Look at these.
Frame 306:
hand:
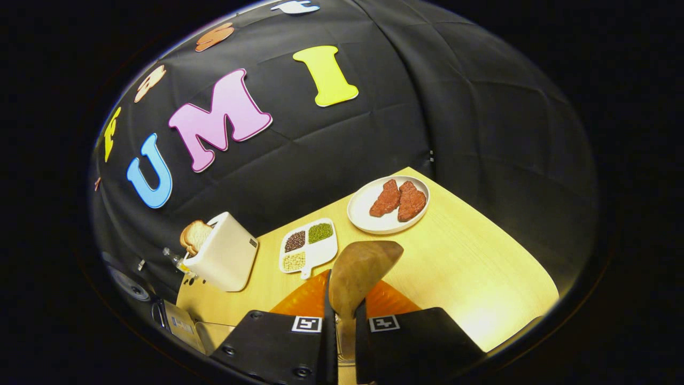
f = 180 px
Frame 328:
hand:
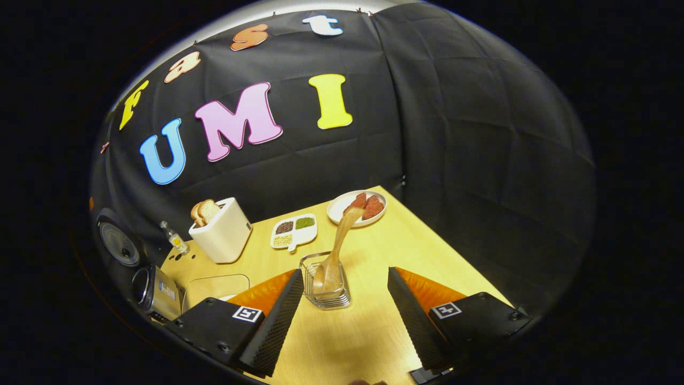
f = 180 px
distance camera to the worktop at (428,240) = 37.7 centimeters
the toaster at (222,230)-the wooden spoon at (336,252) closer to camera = The wooden spoon
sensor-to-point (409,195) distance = 98.0 centimeters
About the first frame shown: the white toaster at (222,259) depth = 31.3 centimeters
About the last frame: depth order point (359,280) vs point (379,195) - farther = Point (379,195)
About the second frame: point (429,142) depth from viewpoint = 74.8 centimeters
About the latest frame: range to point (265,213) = 75.6 centimeters
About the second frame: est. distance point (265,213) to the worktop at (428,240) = 68.8 centimeters
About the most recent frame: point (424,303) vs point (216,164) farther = Point (216,164)
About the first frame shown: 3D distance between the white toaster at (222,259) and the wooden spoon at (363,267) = 39.9 centimeters
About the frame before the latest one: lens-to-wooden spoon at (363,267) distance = 8.3 centimeters
